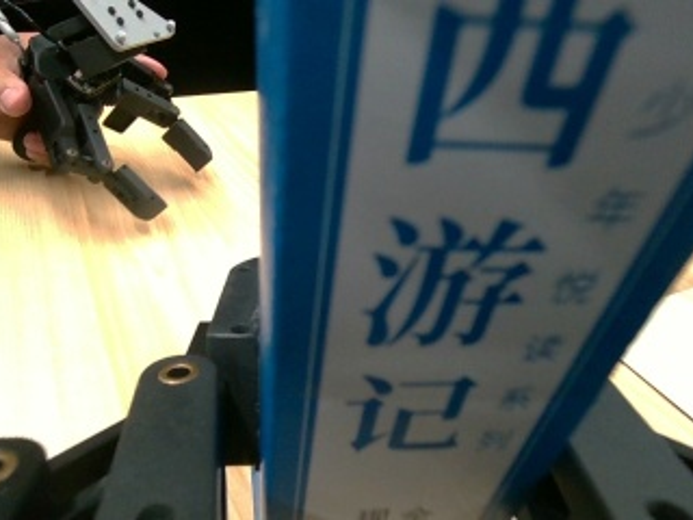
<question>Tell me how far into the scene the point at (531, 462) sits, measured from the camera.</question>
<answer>6.3 cm.</answer>
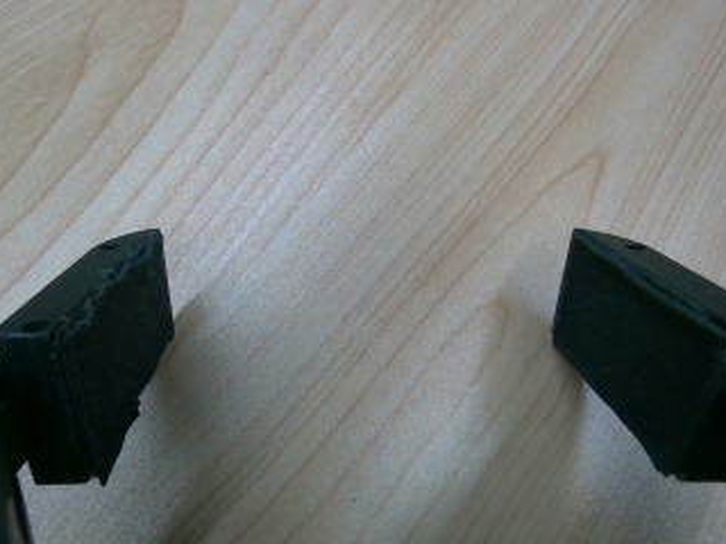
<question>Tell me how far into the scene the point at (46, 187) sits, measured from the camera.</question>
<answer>11.3 cm.</answer>
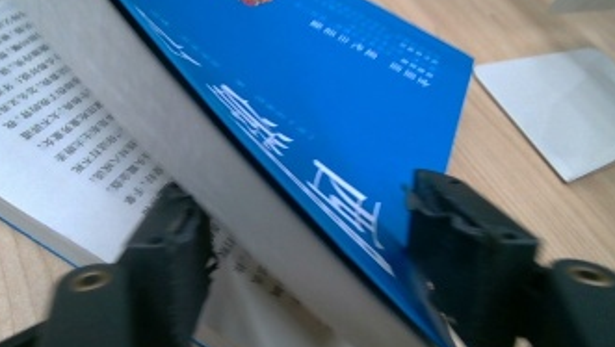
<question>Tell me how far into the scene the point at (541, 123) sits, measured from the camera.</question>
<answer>23.6 cm.</answer>
